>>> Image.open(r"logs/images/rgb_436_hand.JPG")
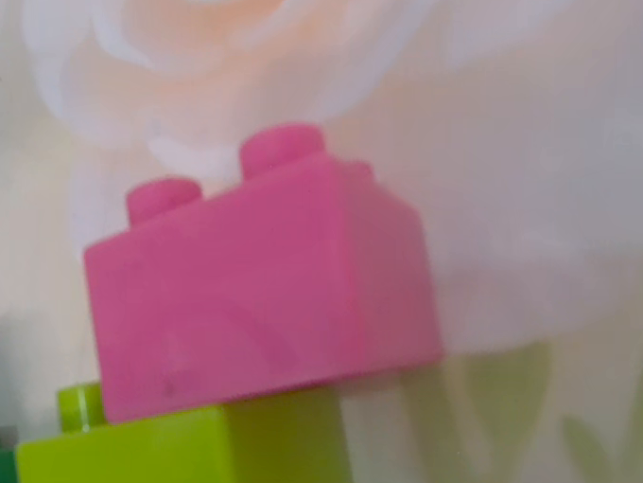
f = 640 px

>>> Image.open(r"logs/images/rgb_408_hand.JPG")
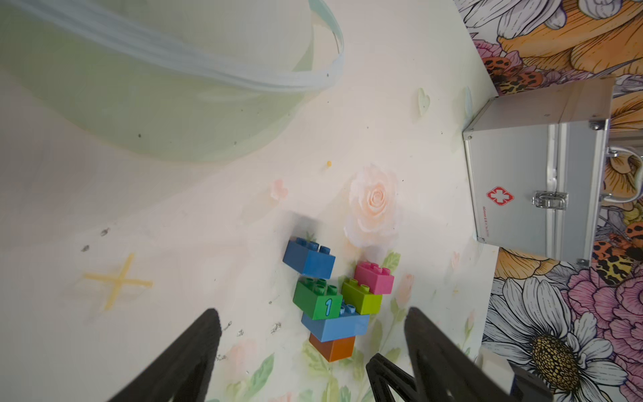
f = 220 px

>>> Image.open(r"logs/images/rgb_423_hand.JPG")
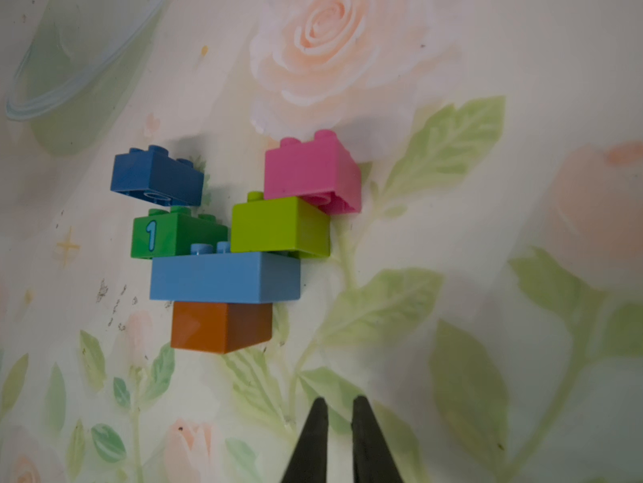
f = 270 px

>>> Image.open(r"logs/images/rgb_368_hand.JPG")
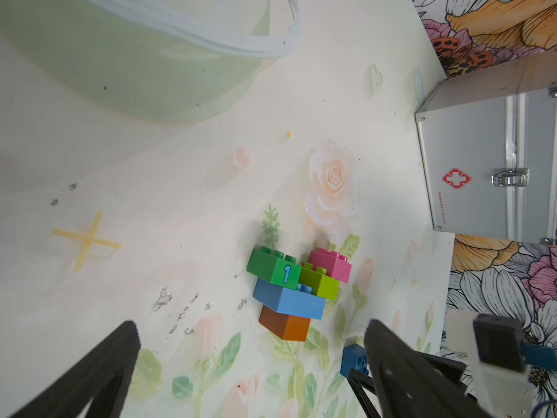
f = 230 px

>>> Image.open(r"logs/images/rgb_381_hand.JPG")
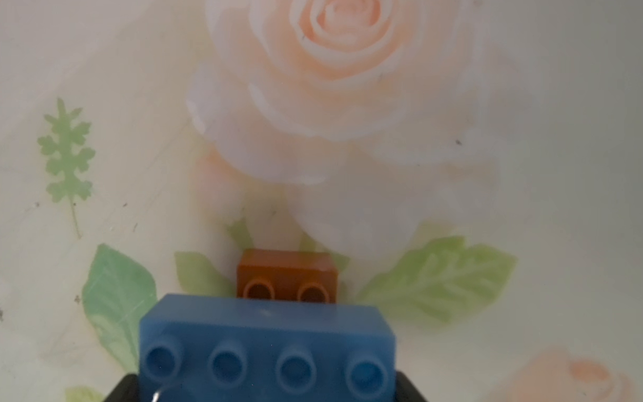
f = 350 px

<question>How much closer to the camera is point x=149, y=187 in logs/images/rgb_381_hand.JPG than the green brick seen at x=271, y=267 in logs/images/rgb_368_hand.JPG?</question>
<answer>6.5 centimetres</answer>
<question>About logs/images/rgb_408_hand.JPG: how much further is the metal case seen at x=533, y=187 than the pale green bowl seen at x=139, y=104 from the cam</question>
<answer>24.4 centimetres</answer>
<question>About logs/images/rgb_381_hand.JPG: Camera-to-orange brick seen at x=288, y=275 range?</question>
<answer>11.5 centimetres</answer>
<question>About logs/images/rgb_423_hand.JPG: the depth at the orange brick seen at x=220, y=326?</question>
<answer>11.4 centimetres</answer>
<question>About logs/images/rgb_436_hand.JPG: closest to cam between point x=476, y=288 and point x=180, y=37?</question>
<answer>point x=476, y=288</answer>
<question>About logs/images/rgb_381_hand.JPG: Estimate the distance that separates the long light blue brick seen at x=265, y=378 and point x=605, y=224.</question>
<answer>12.8 centimetres</answer>
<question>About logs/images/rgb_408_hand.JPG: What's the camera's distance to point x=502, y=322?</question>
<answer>63.4 centimetres</answer>
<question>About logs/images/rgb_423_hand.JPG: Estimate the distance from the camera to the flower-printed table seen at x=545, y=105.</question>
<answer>9.9 centimetres</answer>
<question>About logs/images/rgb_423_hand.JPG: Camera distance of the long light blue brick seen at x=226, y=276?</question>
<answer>11.4 centimetres</answer>
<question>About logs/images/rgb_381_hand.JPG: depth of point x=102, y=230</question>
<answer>12.4 centimetres</answer>
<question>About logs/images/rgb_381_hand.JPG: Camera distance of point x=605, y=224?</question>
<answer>14.2 centimetres</answer>
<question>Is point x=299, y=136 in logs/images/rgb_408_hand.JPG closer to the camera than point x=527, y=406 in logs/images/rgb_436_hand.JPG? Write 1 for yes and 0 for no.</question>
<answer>0</answer>
